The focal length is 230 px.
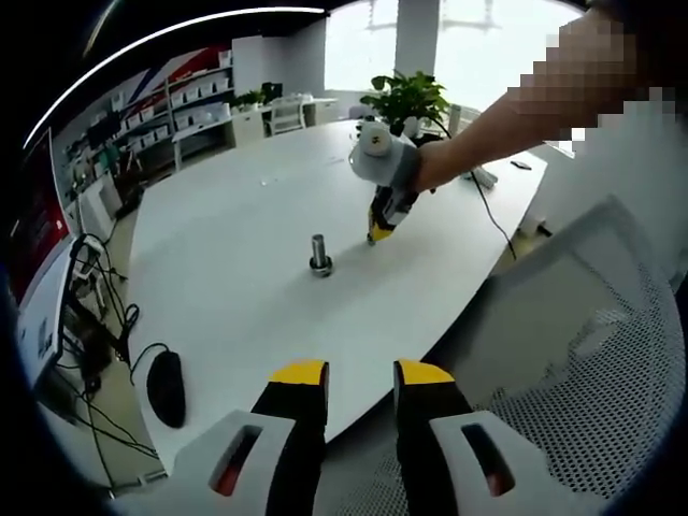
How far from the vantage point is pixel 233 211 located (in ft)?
1.612

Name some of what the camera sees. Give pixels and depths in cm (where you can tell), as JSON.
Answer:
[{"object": "potted plant", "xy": [406, 102], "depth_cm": 80.2}, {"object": "black computer mouse", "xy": [168, 389]}, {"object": "white mesh chair", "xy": [579, 355]}, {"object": "broad white counter", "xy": [247, 231], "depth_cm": 43.4}]

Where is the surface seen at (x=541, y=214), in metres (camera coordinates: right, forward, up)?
(1.733, 1.559, 0.427)

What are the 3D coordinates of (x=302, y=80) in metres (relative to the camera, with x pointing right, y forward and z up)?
(-1.103, 3.518, 3.741)

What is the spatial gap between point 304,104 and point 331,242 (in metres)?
3.561

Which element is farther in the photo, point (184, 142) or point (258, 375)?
point (184, 142)

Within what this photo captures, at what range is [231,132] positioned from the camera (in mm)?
2639

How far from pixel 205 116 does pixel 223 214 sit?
423.8 centimetres

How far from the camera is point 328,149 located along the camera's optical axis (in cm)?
80.8

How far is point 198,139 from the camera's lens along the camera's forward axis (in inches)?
134.12

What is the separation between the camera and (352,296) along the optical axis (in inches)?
12.97

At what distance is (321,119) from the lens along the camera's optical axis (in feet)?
10.182

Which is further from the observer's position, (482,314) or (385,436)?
(482,314)

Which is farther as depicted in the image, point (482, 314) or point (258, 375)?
point (482, 314)

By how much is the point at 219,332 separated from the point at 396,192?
324 millimetres

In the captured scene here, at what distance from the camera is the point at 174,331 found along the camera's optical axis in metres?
0.259

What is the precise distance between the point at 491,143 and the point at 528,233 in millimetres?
1993

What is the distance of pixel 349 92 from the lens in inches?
118.82
